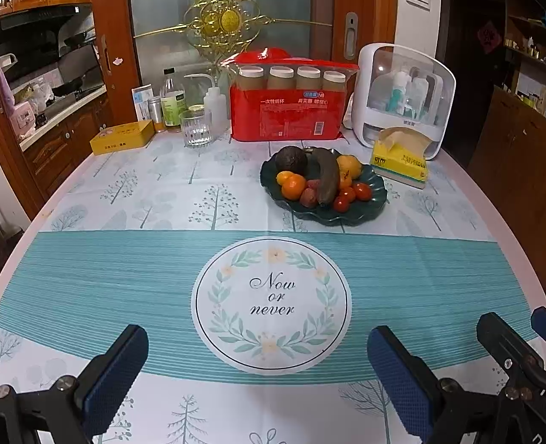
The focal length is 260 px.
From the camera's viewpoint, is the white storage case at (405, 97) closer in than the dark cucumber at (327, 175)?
no
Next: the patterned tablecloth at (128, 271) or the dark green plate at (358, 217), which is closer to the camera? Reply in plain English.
The nearer to the camera, of the patterned tablecloth at (128, 271) and the dark green plate at (358, 217), is the patterned tablecloth.
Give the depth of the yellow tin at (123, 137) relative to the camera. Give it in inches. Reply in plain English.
In this image, the depth of the yellow tin at (123, 137) is roughly 24.5in.
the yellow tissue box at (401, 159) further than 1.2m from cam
no
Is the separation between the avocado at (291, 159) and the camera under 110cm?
yes
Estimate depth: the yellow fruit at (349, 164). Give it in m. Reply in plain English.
In camera coordinates, the yellow fruit at (349, 164) has a depth of 0.487m.
